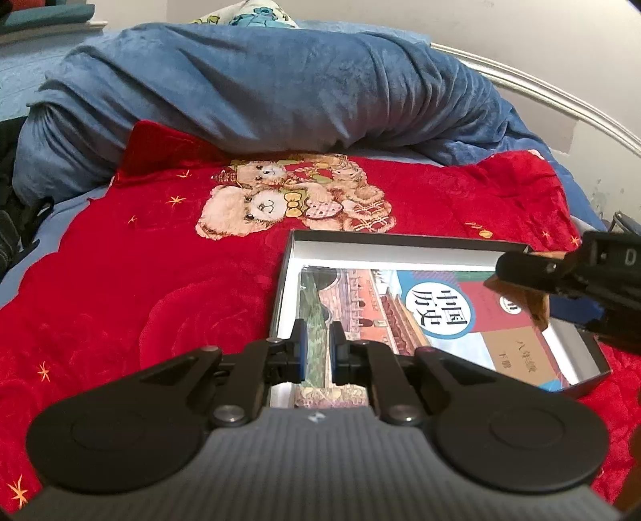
Seen from the camera, the packet near (533, 301) lies at a depth of 5.5 inches.
Of the two, the point at (413, 363) and the red blanket near (140, 289), the one nearest the camera is the point at (413, 363).
The camera sees the history textbook near (401, 309) at a depth of 11.2 inches.
